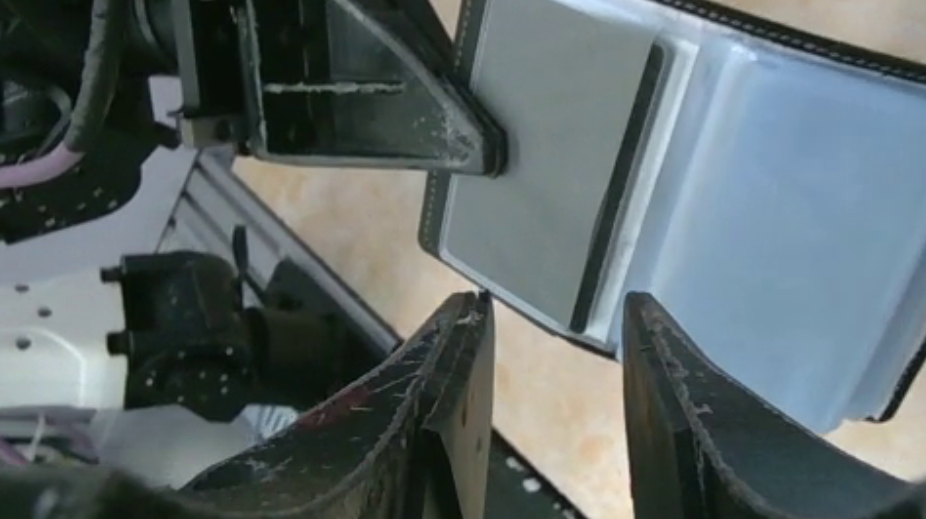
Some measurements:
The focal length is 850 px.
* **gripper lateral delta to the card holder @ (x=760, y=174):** 0.049 m right
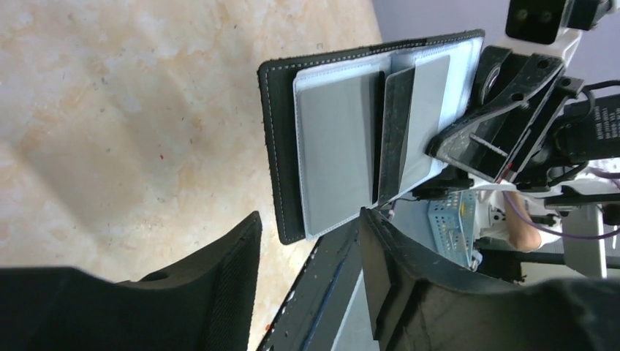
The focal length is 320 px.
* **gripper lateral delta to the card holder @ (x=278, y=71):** 0.016 m left
